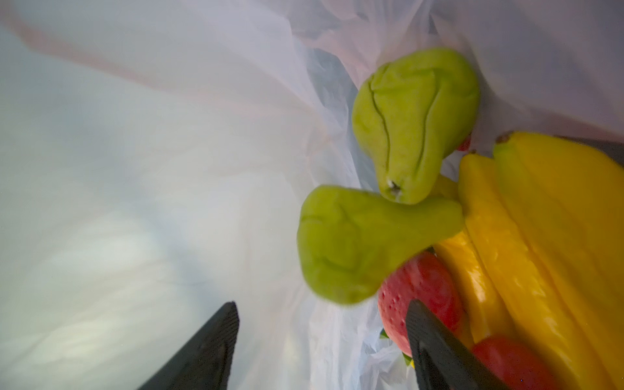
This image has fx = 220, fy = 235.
For the tool to point directly at the green pear at <417, 102>, does it move up or down in the camera picture? up
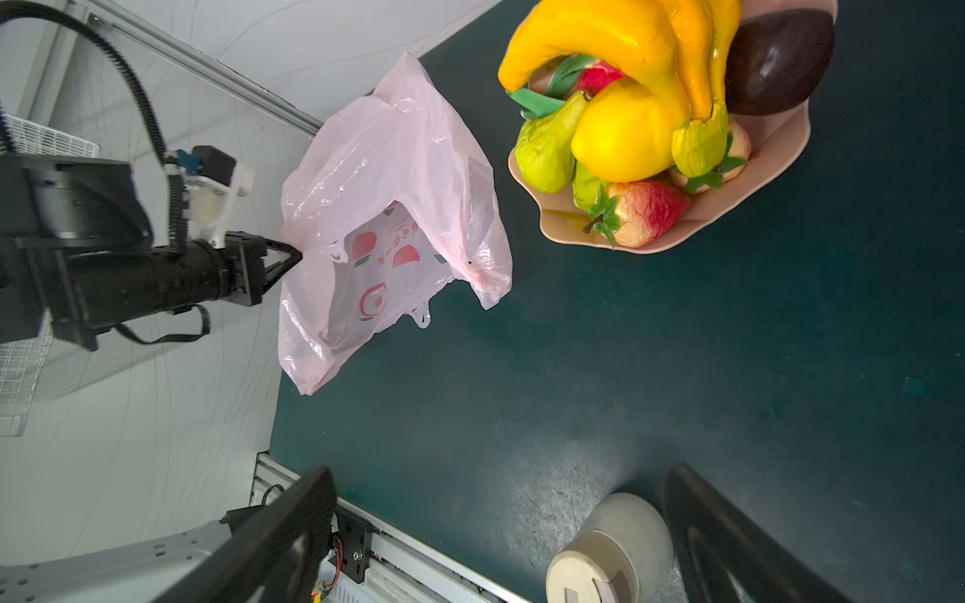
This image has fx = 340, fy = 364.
For the tool to point directly at the dark brown fruit at <782, 46>, does it move up or down in the camera picture? up
